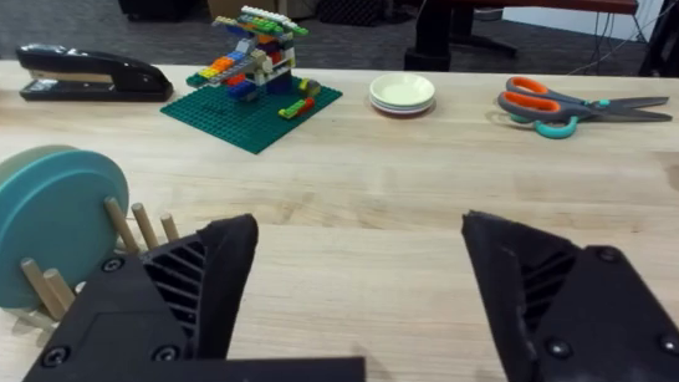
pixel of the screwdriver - not found
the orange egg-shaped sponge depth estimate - not in this picture
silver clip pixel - no silver clip in view
lens-to-spot at (153,125) distance - 21.4 inches
measured distance the spot at (577,217) to the spot at (428,116) - 8.3 inches
spatial distance the teal plate near (35,222) to the spot at (292,13) - 122.1 inches
